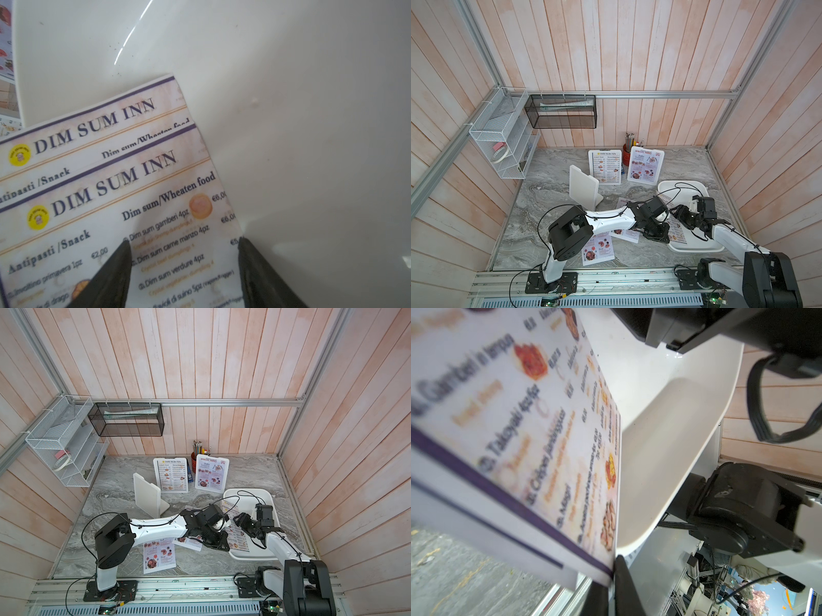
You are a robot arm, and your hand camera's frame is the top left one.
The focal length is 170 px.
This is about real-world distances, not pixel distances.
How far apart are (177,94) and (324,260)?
0.111 metres

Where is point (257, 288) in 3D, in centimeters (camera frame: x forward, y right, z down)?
(7.8, 2.2, 5.4)

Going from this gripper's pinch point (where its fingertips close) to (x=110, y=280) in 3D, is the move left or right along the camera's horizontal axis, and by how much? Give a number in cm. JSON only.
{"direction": "left", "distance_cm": 2.8}

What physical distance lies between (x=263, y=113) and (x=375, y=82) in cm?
4.0

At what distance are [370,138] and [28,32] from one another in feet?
0.634

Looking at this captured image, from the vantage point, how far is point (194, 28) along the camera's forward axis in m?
0.106

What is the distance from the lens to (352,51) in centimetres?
7.2

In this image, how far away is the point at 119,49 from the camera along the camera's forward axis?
5.27 inches

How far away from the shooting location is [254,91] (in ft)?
0.306

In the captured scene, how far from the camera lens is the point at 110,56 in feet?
0.433

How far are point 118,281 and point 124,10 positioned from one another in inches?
6.24

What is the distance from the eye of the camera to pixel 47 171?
0.092 metres

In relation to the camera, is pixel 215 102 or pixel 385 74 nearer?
pixel 385 74

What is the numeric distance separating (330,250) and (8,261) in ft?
0.545

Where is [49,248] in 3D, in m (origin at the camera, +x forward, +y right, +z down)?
(0.089, -0.088, 0.050)

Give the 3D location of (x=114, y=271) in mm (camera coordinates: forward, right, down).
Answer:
(69, -39, 46)

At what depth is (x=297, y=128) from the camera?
0.086m

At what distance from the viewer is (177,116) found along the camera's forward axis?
108 mm

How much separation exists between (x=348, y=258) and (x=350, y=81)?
6.9cm

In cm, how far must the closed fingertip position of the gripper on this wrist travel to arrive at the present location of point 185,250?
0.2

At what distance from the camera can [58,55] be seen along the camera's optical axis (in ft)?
0.369

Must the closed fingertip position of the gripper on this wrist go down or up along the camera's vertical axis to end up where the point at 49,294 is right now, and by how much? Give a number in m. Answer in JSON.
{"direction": "down", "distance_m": 0.023}

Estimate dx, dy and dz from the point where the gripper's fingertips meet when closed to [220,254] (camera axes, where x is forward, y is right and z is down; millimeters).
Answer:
(3, 18, 2)

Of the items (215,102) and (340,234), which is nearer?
(340,234)
